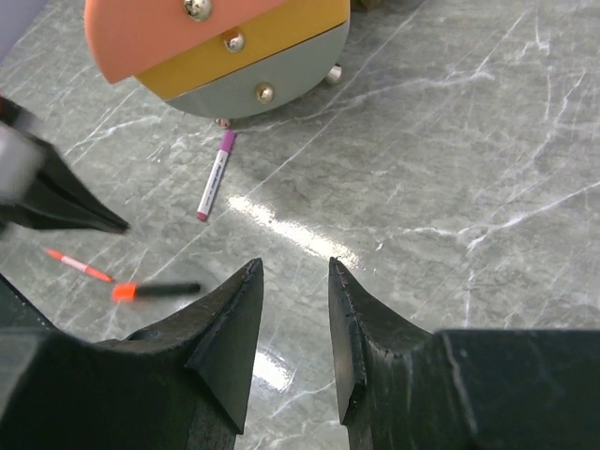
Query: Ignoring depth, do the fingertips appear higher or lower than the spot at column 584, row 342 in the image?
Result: higher
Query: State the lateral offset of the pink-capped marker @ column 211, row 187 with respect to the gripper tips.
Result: 4.6in left
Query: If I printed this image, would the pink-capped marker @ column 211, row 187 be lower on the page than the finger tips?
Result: no
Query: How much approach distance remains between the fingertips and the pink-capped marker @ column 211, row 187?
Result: 9.7in
